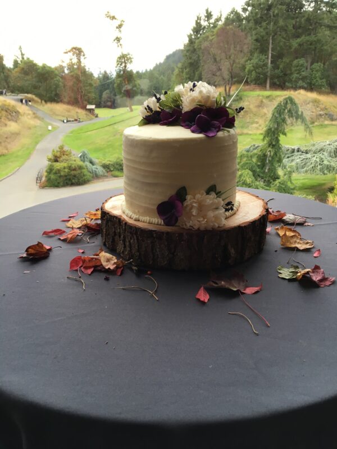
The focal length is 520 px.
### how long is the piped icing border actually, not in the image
Roughly 9.6 inches

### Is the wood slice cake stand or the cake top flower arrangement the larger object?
The wood slice cake stand

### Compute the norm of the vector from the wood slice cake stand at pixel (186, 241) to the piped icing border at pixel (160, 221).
Roughly 3.0 inches

